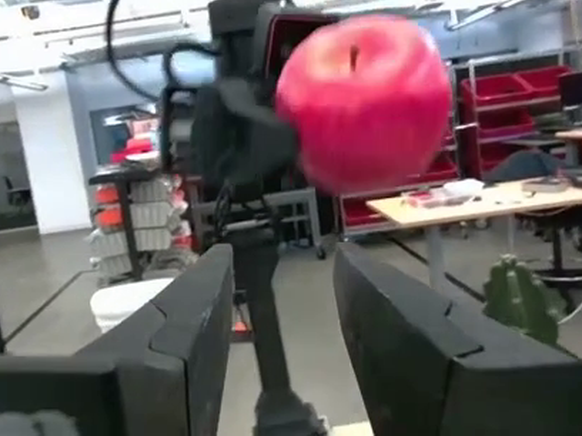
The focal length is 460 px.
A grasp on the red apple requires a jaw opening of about 7.1 cm.
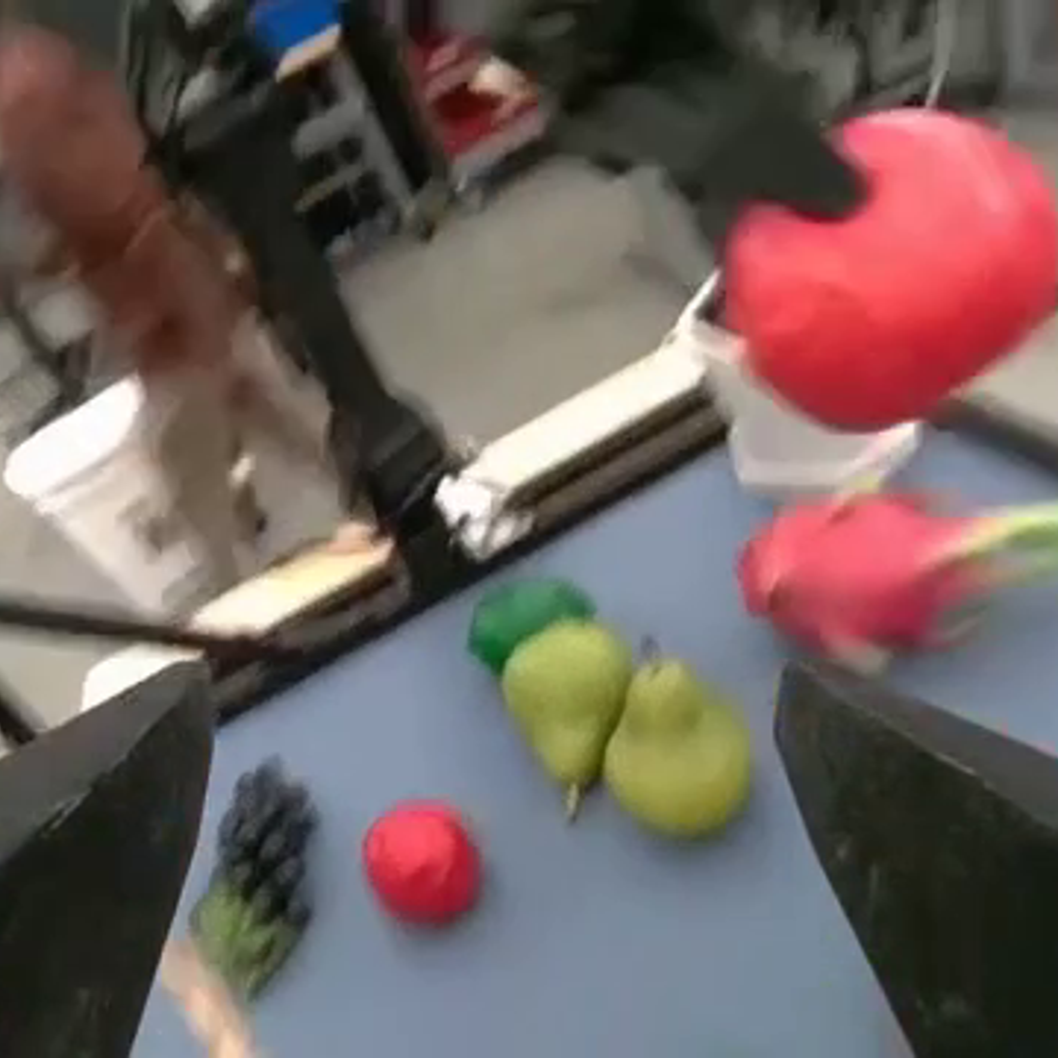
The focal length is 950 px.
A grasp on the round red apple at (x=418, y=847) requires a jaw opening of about 6.1 cm.
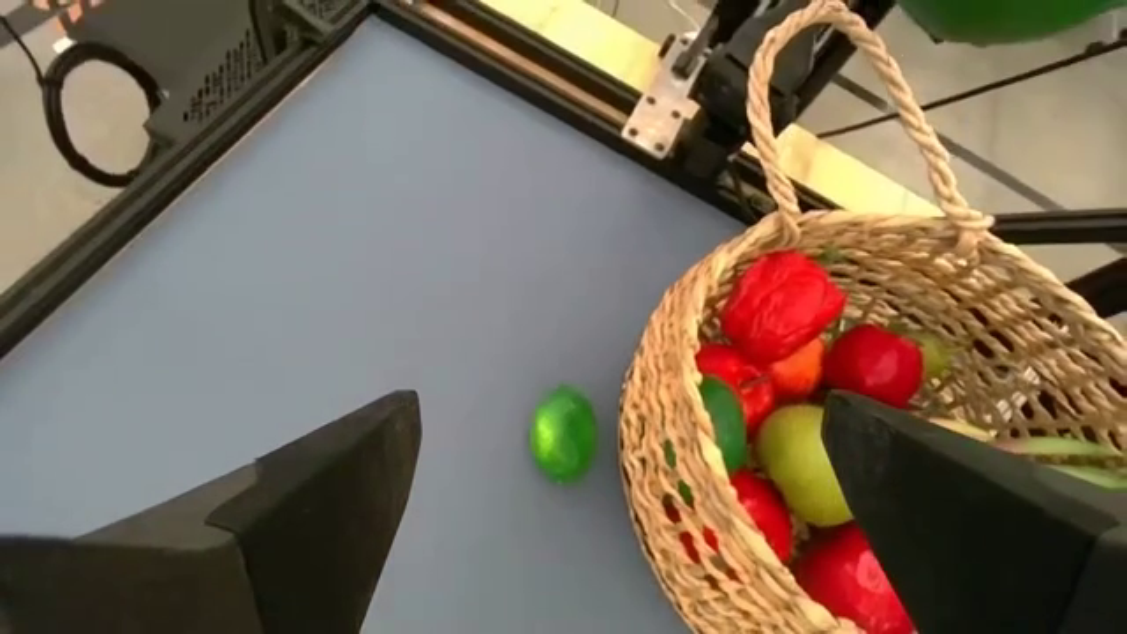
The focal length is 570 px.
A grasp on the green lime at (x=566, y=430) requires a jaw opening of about 4.7 cm.
